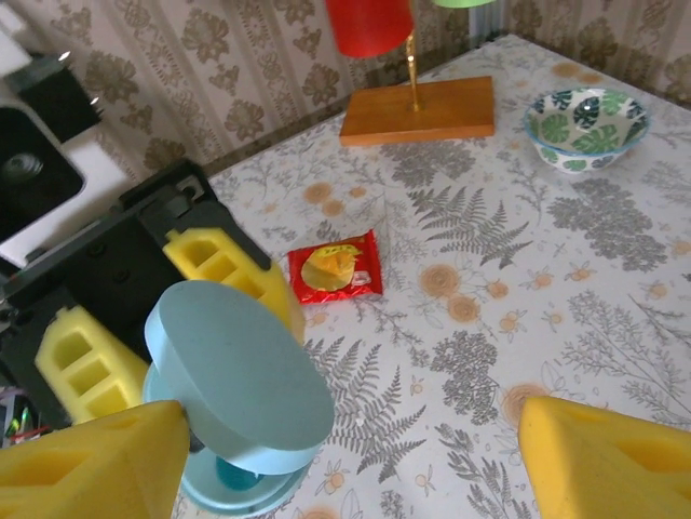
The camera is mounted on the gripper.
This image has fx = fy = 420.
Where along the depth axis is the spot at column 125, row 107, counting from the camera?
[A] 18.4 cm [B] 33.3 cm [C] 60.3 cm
C
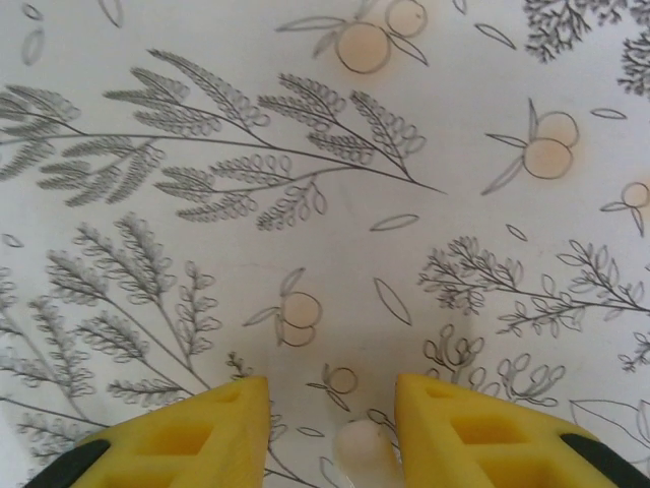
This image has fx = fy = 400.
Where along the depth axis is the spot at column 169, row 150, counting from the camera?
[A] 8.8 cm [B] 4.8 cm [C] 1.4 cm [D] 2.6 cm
A
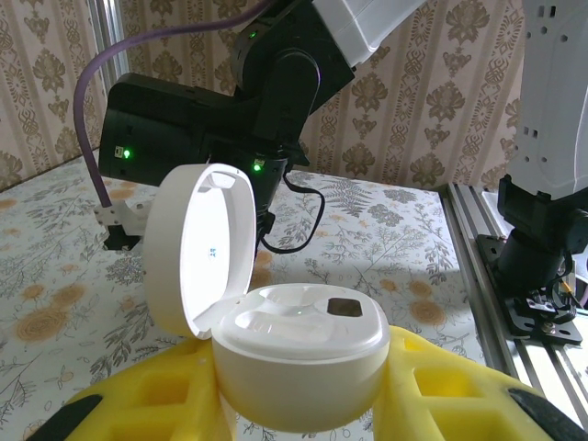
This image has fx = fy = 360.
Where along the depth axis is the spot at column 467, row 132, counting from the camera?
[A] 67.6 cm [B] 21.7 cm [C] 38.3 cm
A
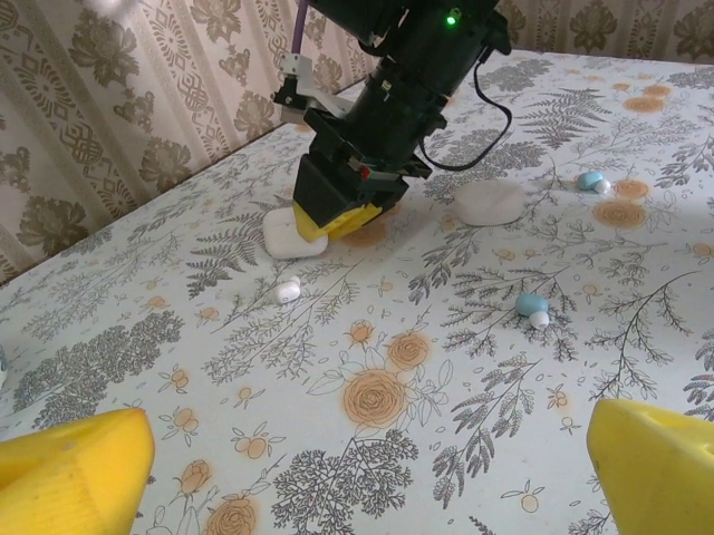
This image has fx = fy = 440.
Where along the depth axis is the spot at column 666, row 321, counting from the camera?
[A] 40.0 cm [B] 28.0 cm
B
